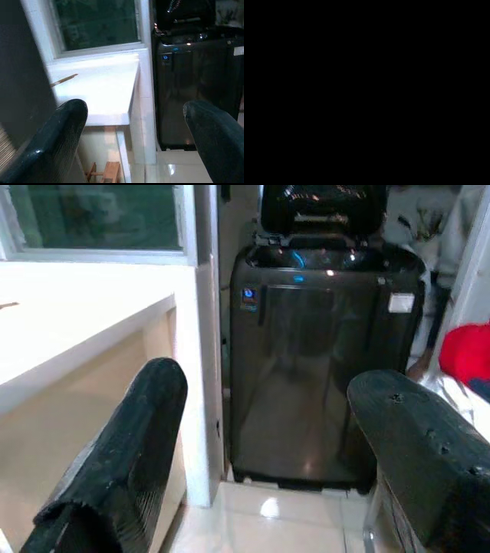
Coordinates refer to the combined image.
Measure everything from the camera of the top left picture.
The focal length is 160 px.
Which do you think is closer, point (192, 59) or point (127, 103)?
point (127, 103)

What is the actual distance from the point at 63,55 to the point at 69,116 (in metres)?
0.986

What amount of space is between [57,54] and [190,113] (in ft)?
3.290

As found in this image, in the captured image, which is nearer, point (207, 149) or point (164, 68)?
point (207, 149)

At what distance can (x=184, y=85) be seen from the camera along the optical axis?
1027mm

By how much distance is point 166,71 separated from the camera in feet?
3.282

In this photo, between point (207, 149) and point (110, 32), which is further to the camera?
point (110, 32)

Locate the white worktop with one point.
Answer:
(103, 89)

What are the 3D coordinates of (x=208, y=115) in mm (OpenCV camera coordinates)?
(42, 12, 77)

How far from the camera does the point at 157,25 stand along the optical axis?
3.216 ft

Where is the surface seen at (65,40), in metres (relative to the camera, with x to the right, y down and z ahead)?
(-0.372, -0.325, 0.988)

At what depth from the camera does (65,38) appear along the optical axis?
98.5cm

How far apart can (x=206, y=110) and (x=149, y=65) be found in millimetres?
836

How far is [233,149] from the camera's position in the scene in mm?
62

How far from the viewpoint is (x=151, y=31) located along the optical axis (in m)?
0.921

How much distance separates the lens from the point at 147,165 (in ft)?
3.518

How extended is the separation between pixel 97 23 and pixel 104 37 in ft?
0.294

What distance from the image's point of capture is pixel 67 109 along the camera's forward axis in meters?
0.081
